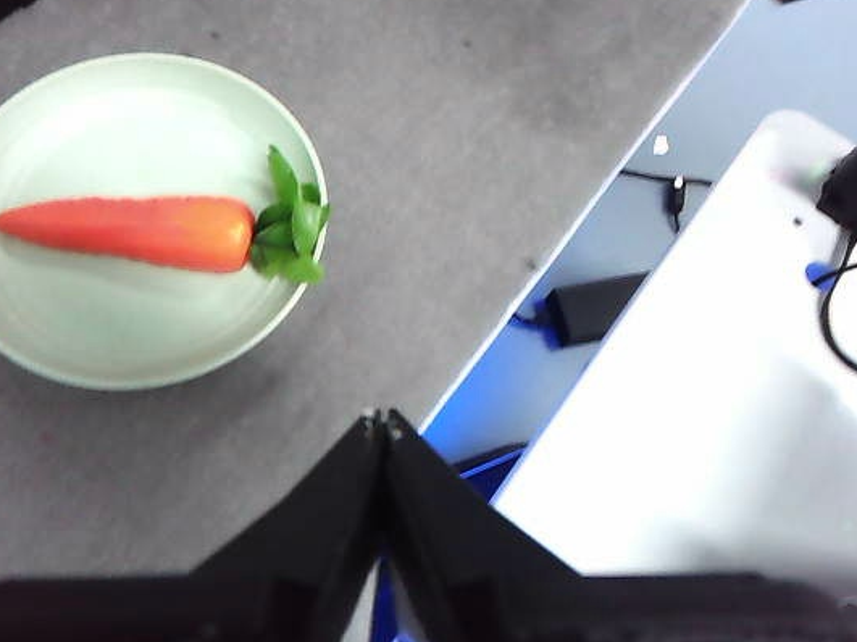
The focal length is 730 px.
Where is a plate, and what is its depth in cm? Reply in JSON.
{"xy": [123, 125], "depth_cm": 42.8}
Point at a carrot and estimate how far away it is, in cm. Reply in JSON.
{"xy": [188, 233], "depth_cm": 38.4}
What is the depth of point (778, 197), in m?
0.454
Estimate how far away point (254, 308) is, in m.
0.399
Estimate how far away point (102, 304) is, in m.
0.395
